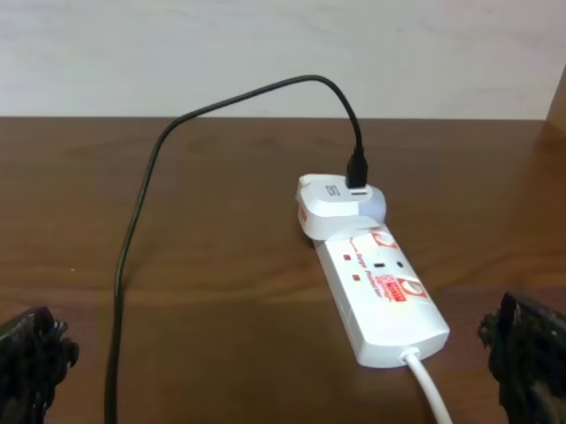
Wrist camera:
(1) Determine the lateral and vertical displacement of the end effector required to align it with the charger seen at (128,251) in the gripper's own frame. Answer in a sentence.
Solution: The in-plane displacement from the gripper axis to the charger seen at (128,251) amounts to 0.115 m left and 0.132 m down.
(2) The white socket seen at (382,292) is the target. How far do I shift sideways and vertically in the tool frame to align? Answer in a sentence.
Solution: The in-plane displacement from the gripper axis to the white socket seen at (382,292) amounts to 0.082 m right and 0.126 m down.
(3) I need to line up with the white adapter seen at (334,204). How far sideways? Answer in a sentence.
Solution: The horizontal offset in the image from the tool tip to the white adapter seen at (334,204) is 0.053 m right.
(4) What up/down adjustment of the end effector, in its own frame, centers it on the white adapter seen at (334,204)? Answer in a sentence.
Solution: The up/down offset of the white adapter seen at (334,204) from the tool axis, in the end effector's frame, is 0.085 m down.
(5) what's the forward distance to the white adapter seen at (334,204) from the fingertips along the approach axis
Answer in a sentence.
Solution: Projected onto the approach axis, the distance from the fingertips to the white adapter seen at (334,204) comes to 0.229 m.
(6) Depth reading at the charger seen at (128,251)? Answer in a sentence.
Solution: Judging by eye, the charger seen at (128,251) is 0.363 m from the camera.
